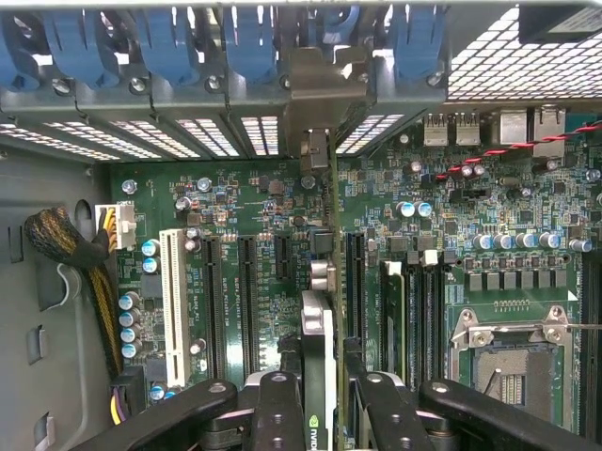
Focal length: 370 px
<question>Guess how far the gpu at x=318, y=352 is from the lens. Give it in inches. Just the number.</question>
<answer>5.2</answer>
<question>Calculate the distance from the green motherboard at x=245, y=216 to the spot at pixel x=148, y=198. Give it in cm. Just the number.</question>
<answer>5.6</answer>
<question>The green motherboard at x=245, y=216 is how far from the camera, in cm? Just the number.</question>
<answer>21.0</answer>
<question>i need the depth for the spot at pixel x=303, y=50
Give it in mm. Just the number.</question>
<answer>96</answer>
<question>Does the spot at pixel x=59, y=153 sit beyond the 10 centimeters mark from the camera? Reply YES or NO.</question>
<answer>YES</answer>
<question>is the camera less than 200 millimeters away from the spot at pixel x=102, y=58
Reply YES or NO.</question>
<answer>YES</answer>
